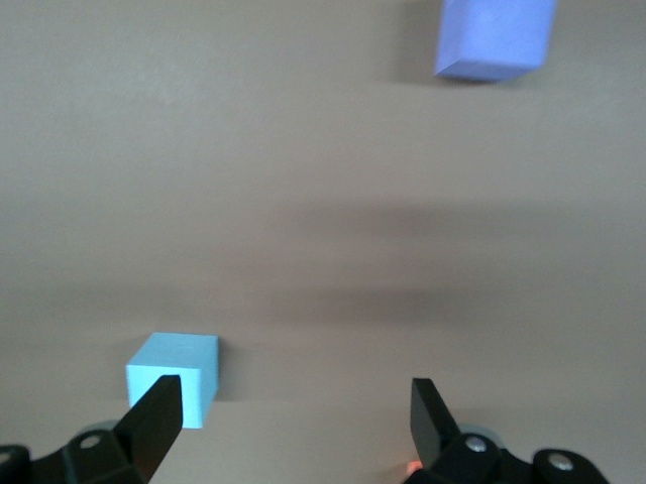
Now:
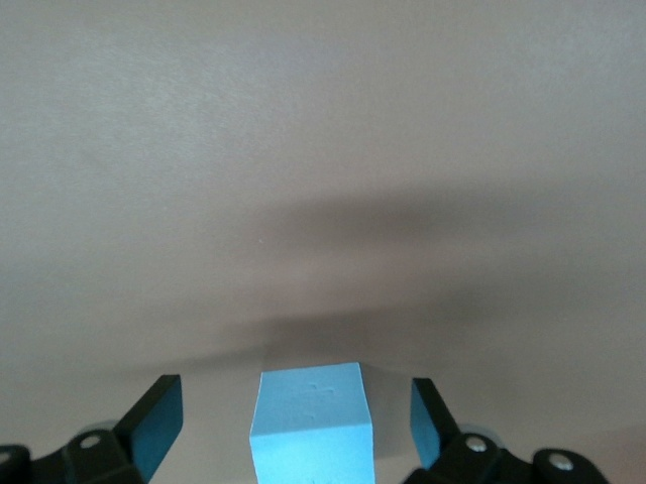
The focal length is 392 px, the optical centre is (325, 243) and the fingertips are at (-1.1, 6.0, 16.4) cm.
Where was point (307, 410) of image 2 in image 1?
[168, 357]
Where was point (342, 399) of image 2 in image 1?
[193, 354]
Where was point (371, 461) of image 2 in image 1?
[208, 399]
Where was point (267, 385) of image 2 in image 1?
[152, 340]
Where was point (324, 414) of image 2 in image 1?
[177, 361]
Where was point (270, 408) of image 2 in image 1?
[147, 352]
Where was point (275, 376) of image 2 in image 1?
[159, 335]
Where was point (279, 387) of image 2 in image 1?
[159, 342]
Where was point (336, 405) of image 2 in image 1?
[188, 357]
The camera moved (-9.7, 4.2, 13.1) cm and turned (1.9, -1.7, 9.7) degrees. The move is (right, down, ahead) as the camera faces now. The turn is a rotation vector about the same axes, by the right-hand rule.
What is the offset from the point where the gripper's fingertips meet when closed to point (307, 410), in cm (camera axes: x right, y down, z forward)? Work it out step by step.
In image 1: (168, 357)
Lens distortion: small
Without the rotation = (168, 357) rotated by (-1.9, 1.7, -9.7) degrees = (202, 394)
Parallax in x = 202 - 307 = -105 px
Pixels from centre = 202 - 325 = -123 px
Depth = (focal length · move right - pixels from centre · move ahead) / parallax = (392 · (-9.7) - (-123) · 13.1) / (-105) = (-3802.4 - (-1611.3)) / (-105) = -2191.1 / (-105) = 20.9 cm
Right of the camera = (x - centre x) · depth / focal length = (307 - 325) · 20.9 / 392 = -1.0 cm
Down from the camera = (y - centre y) · depth / focal length = (410 - 243) · 20.9 / 392 = 8.9 cm
From the fingertips = (right, down, depth) - fingertips = (-1.0, 8.9, 20.9) - (-1.1, 6.0, 16.4) = (0.1, 2.9, 4.5) cm
Between the fingers? no
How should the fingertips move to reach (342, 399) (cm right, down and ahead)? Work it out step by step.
In image 1: (193, 354)
Lens distortion: small
Without the rotation = (193, 354) rotated by (-1.9, 1.7, -9.7) degrees = (226, 387)
Parallax in x = 226 - 342 = -116 px
Pixels from centre = 226 - 325 = -99 px
Depth = (focal length · move right - pixels from centre · move ahead) / parallax = (392 · (-9.7) - (-99) · 13.1) / (-116) = (-3802.4 - (-1296.9)) / (-116) = -2505.5 / (-116) = 21.6 cm
Right of the camera = (x - centre x) · depth / focal length = (342 - 325) · 21.6 / 392 = 0.9 cm
Down from the camera = (y - centre y) · depth / focal length = (399 - 243) · 21.6 / 392 = 8.6 cm
From the fingertips = (right, down, depth) - fingertips = (0.9, 8.6, 21.6) - (-1.1, 6.0, 16.4) = (2.0, 2.6, 5.2) cm
Between the fingers? no
